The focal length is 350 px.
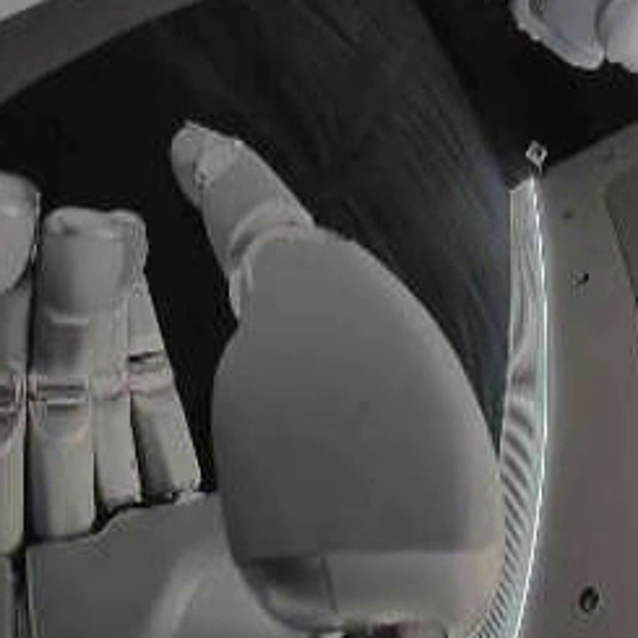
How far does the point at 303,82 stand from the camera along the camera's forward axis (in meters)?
1.053

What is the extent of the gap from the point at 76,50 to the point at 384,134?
1.346 meters

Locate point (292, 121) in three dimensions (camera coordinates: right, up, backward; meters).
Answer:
(-0.058, 0.466, -0.980)

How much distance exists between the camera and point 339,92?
119.9cm

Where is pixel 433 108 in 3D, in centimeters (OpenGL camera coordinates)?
(72.0, 95.2, -192.2)

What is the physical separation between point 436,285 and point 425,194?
1.121 feet

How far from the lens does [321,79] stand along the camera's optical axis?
3.707ft

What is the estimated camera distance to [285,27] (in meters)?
1.042

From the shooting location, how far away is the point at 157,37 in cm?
67.4

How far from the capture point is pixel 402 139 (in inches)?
59.21

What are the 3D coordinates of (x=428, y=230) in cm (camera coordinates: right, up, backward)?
(49.0, 30.0, -153.3)

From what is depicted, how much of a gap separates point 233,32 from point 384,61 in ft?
3.136

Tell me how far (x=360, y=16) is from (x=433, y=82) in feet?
2.515

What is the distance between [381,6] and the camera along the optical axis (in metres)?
1.726

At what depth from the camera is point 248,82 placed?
87.4cm

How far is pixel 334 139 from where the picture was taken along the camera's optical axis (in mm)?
1118
